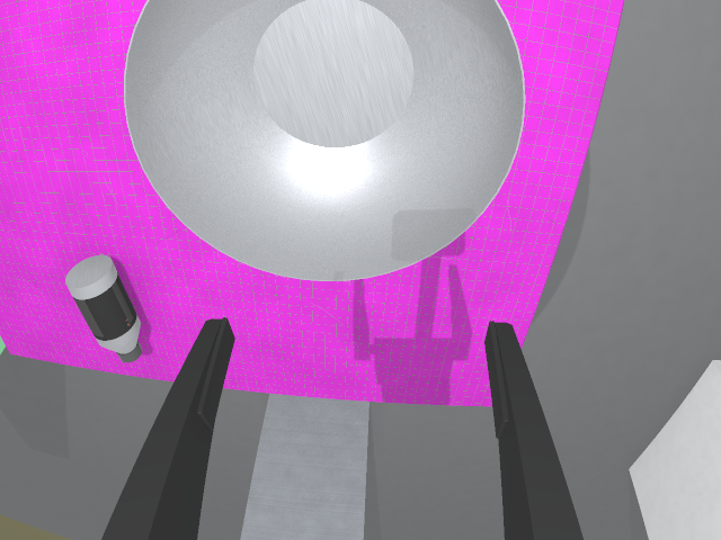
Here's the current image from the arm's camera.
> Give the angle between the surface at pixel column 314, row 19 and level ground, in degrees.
0
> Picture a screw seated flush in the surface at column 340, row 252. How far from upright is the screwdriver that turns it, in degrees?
77
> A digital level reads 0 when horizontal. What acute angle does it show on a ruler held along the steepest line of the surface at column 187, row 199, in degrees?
84
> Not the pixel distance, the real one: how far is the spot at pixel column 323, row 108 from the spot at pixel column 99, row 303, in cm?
30
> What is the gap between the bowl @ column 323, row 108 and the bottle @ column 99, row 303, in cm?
18
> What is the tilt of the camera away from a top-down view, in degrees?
38
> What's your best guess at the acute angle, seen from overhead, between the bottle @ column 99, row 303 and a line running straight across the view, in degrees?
85
